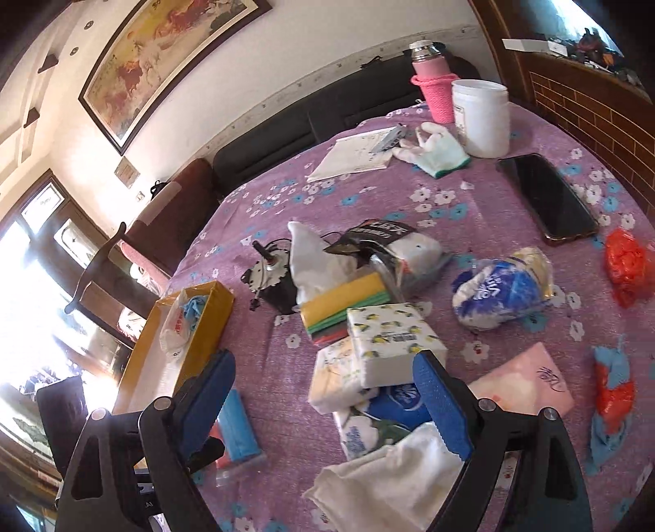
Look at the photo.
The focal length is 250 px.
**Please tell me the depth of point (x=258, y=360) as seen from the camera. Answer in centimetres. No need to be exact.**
I'd say 26cm.

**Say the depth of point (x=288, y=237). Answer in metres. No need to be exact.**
Looks like 0.38m.

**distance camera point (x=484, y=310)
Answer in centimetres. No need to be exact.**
15cm.

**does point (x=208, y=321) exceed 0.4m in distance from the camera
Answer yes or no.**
No

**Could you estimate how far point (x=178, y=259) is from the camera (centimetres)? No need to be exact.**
It's 139cm away.

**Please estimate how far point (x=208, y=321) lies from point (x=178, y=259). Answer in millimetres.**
roughly 1336mm

